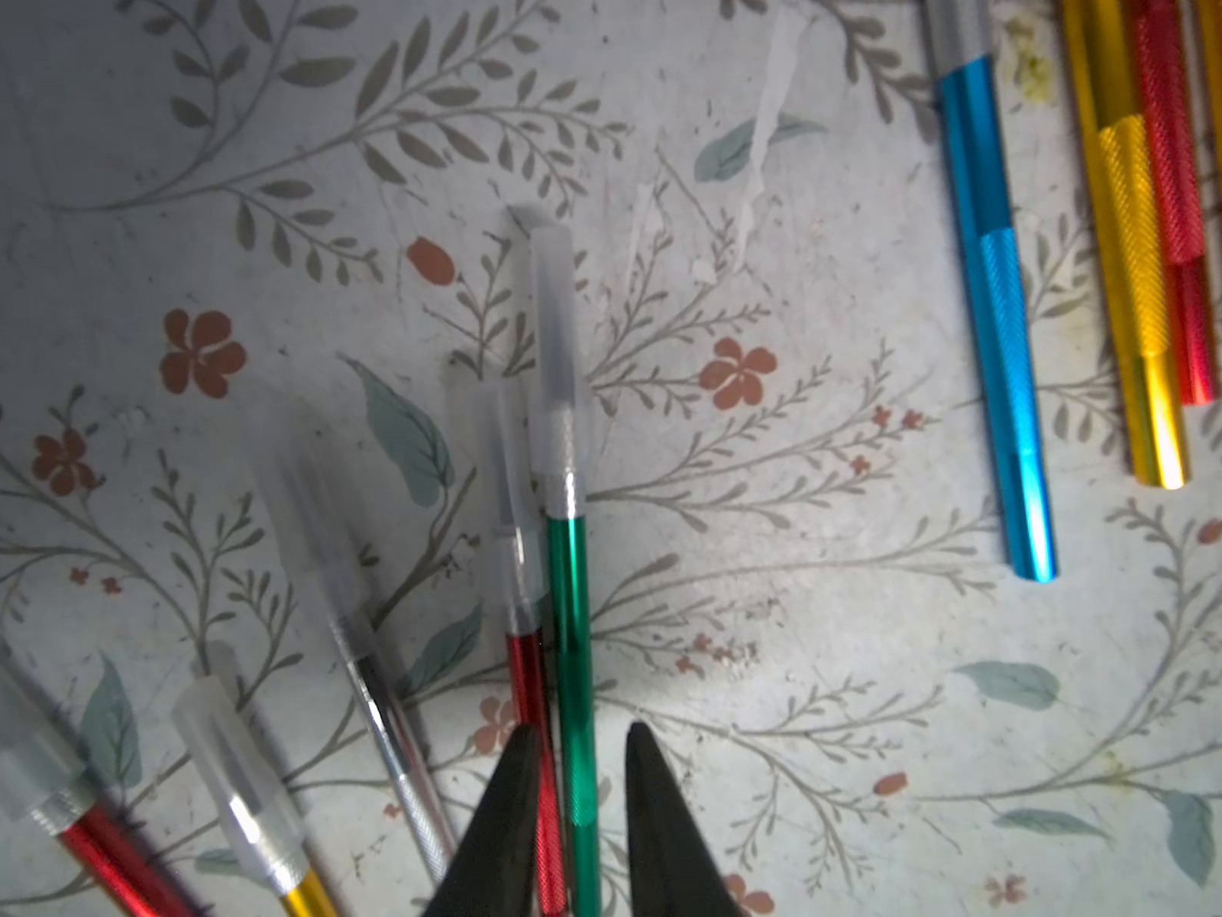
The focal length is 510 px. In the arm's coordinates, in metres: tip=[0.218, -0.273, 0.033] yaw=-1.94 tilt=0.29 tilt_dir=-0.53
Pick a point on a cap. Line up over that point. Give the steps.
Cap: pixel (263, 829)
Going straight down, the gripper lands at: (573, 718)
Gap right in the image: about -0.066 m
Gap up in the image: about -0.027 m
Image right, in the arm's axes = (cos(yaw), sin(yaw)) = (cos(-1.94), sin(-1.94)) = (-0.361, -0.933)
Image up, in the arm's axes = (-sin(yaw), cos(yaw)) = (0.933, -0.361)
Move = gap right * image right + gap up * image up = -0.066 * (-0.361, -0.933) + (-0.027) * (0.933, -0.361) = (-0.001, 0.071) m
Target = tip + move = (0.218, -0.273) + (-0.001, 0.071) = (0.217, -0.202) m
Distance to move = sqrt((-0.001)^2 + 0.071^2) = 0.071 m
Lined up before moving (within 0.02 m)? 0.071 >= 0.02, so no
